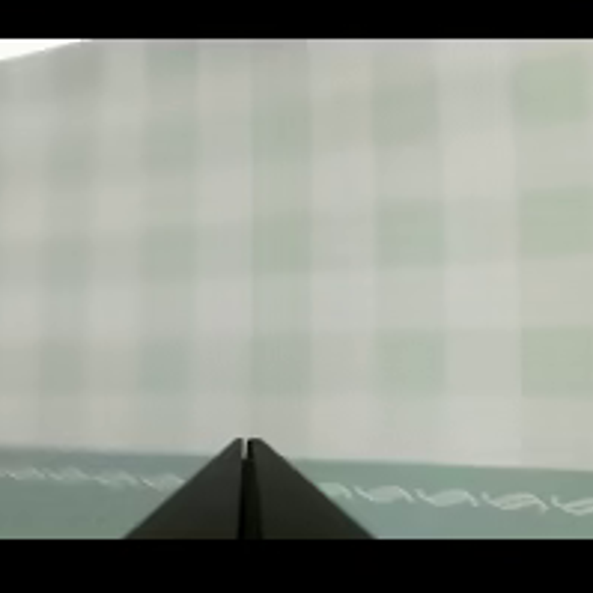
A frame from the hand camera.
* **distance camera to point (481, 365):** 40.4cm
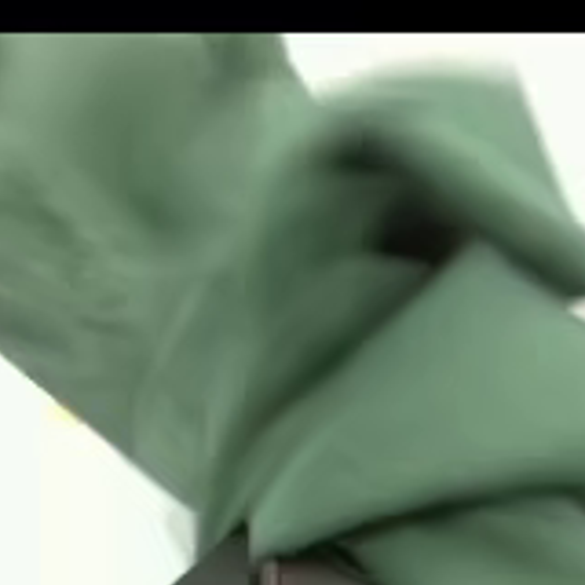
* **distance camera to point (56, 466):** 56.5cm
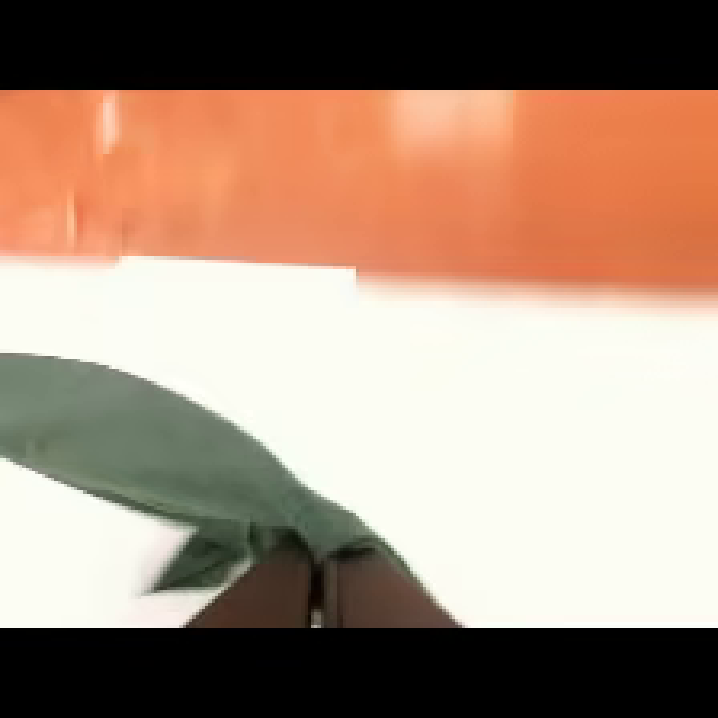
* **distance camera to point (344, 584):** 15.4cm
